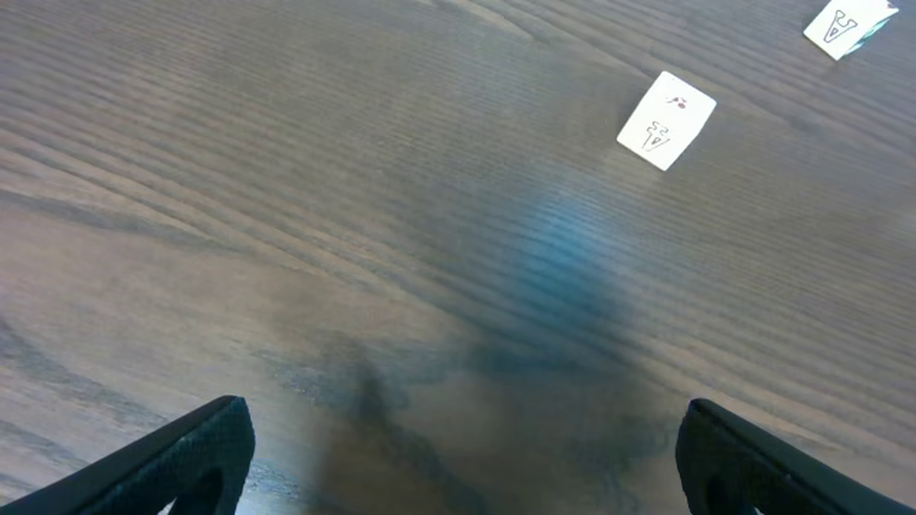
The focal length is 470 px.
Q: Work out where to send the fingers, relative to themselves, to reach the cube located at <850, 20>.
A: Right: 248 millimetres, up: 79 millimetres and forward: 261 millimetres.
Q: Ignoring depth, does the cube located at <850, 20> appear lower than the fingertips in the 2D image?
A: No.
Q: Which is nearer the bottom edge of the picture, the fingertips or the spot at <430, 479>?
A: The spot at <430, 479>.
